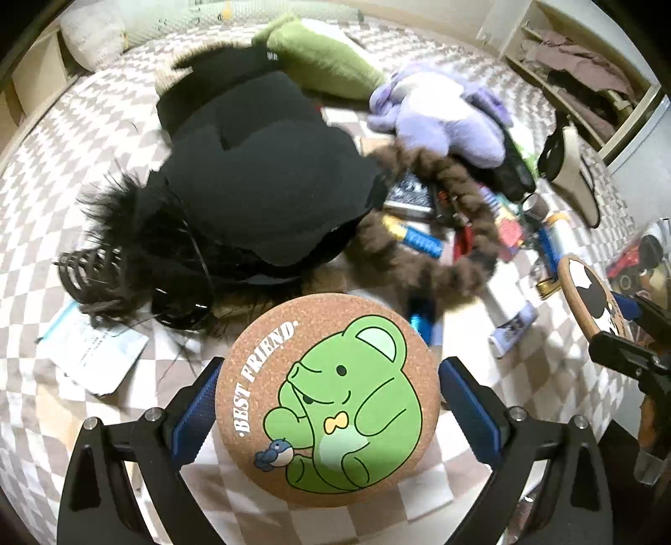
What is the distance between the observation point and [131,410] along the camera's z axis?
13.0cm

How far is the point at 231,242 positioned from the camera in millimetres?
136

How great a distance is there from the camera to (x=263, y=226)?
13.6 cm

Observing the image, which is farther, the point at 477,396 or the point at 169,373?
the point at 169,373

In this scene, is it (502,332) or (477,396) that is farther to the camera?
(502,332)

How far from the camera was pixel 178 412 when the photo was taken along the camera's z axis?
0.218 feet

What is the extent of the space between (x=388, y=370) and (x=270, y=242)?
8.7 cm

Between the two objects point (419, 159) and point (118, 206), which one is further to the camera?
point (419, 159)

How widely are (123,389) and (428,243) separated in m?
0.285

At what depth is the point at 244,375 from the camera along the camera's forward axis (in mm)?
91

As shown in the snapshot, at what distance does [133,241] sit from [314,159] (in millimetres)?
117

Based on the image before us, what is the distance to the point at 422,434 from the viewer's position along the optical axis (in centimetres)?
9.6

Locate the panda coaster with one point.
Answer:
[587, 289]

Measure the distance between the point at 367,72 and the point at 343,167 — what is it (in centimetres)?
24.7

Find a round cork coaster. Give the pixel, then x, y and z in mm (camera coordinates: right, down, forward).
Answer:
[336, 403], at (1, 45, 94)

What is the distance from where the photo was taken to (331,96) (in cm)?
30.6

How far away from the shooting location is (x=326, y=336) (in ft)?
0.328

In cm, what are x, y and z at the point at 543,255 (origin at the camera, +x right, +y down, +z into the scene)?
(26.8, -4.1, 24.6)

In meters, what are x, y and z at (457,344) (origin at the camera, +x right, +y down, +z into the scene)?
(0.092, 0.042, 0.172)
